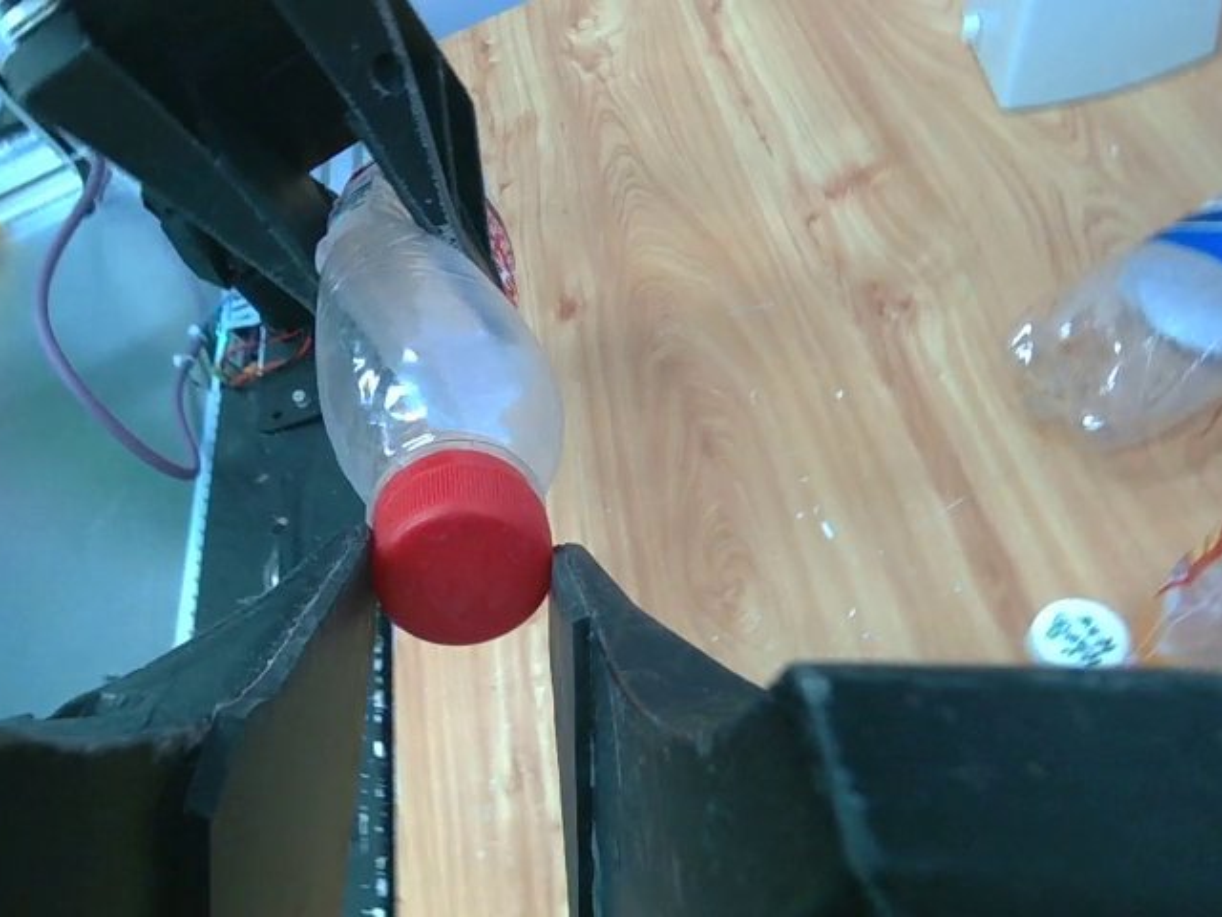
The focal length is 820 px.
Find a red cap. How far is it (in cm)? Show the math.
Pixel: (461, 558)
Edge pixels: (459, 449), (465, 642)
Size in pixels = √((465 - 459)² + (642 - 449)²) = 193 px
Real size ≈ 3.3 cm
Distance from the camera = focal length × real size / size in pixels = 820 × 3.3 / 193 = 14.0 cm
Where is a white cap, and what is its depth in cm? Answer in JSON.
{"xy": [1079, 639], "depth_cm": 28.8}
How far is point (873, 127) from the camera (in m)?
0.460
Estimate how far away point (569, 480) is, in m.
0.417
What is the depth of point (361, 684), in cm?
13.0
